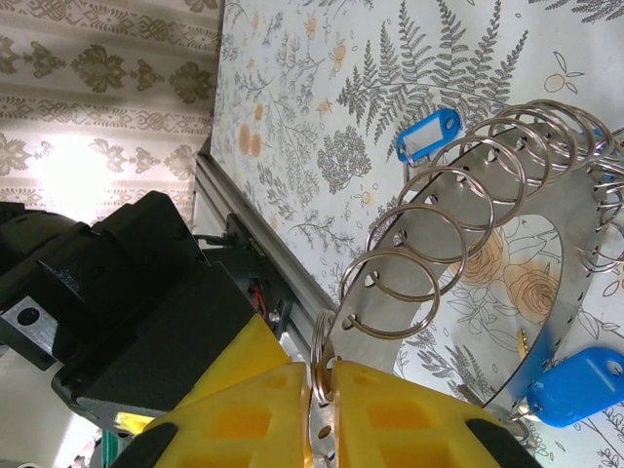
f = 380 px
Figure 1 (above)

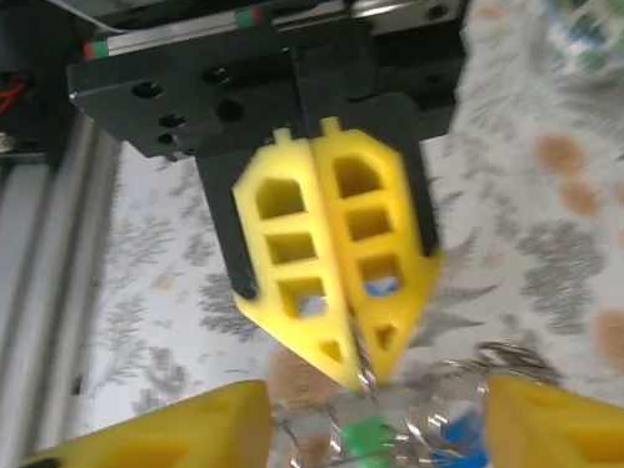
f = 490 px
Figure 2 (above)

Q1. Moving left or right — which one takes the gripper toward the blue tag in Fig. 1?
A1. Right

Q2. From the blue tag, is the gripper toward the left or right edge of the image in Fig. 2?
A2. Left

